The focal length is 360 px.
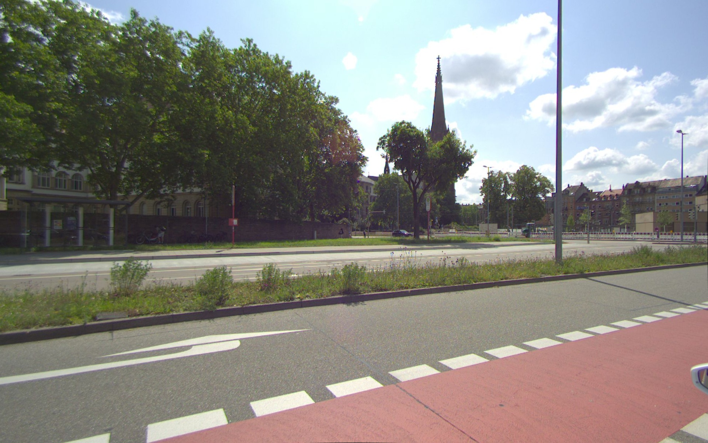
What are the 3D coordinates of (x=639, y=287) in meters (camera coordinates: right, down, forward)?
(6.73, 1.46, 8.65)

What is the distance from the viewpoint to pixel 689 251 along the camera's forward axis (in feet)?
50.3

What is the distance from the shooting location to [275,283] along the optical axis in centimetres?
749

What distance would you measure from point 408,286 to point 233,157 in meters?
26.9

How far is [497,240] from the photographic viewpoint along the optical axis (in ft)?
94.1

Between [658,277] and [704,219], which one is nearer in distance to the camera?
[658,277]

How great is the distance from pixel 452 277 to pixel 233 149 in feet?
87.9

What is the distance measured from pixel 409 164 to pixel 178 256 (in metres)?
21.9

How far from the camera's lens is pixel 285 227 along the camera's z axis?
4337 cm

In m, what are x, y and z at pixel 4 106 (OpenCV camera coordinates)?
(-16.87, -5.43, 17.39)

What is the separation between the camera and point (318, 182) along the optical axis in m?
41.5

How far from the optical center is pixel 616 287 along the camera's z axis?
8579 millimetres

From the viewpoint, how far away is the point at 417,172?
110ft

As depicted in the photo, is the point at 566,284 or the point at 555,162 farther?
the point at 555,162

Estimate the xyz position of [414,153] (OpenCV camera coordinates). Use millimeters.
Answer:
(5470, -6498, 34478)

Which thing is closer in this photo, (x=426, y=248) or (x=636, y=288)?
(x=636, y=288)

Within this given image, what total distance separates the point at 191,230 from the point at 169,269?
21776mm

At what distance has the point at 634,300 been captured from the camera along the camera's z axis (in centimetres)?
726

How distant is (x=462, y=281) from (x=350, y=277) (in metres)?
2.89

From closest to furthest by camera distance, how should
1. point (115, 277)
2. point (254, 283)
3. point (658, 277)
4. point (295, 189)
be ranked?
point (115, 277), point (254, 283), point (658, 277), point (295, 189)

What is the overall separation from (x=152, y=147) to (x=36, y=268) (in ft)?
52.8

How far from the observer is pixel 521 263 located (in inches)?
401

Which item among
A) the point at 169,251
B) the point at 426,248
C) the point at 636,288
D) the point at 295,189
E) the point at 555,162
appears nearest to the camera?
the point at 636,288
